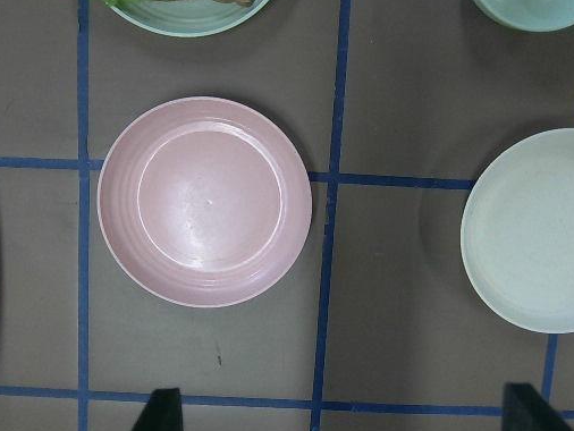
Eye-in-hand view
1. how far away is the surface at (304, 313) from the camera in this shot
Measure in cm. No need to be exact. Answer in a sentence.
The surface at (304, 313) appears at a camera distance of 54 centimeters.
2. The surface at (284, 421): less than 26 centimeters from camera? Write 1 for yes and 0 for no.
0
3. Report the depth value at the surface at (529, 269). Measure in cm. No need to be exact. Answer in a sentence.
The camera sees the surface at (529, 269) at a depth of 53 centimeters.
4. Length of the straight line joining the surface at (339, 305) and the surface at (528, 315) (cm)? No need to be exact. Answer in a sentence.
The vector from the surface at (339, 305) to the surface at (528, 315) has a length of 19 centimeters.
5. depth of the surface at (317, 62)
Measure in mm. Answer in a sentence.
The surface at (317, 62) lies at roughly 501 millimeters from the camera.
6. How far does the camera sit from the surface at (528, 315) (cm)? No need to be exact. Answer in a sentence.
The surface at (528, 315) is at a depth of 52 centimeters.
